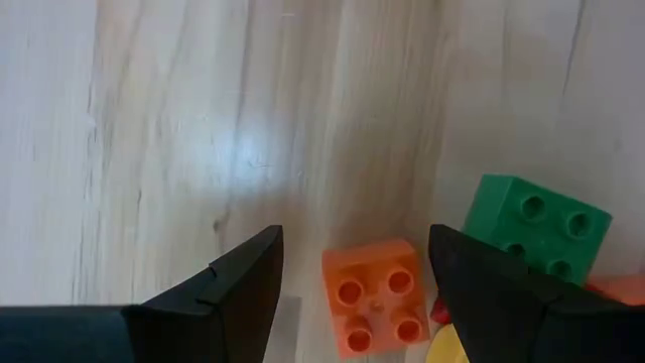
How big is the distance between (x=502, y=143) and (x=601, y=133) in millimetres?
39

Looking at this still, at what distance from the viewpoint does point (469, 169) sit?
0.125m

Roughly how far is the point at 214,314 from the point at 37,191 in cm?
11.0

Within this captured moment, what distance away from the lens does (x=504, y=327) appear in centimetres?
6.8

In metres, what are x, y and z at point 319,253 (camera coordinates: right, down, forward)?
(-0.002, 0.026, 0.125)

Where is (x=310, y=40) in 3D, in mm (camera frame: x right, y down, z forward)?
(-5, -52, 119)

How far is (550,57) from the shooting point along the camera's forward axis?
0.402ft

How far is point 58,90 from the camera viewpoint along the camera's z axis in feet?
0.385

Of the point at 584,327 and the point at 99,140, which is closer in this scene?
the point at 584,327

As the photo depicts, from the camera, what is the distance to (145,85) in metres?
0.118

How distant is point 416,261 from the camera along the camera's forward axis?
4.21 inches

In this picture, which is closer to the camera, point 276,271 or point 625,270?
point 276,271

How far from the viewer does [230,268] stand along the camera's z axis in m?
0.073

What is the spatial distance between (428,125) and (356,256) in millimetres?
56

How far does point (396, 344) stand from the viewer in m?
0.110

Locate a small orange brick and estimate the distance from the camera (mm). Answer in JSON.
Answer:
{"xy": [375, 309], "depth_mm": 107}

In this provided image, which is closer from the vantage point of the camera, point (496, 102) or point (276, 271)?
point (276, 271)

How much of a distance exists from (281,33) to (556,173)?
11.8 cm

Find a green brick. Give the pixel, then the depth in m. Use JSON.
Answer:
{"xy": [537, 227], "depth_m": 0.106}
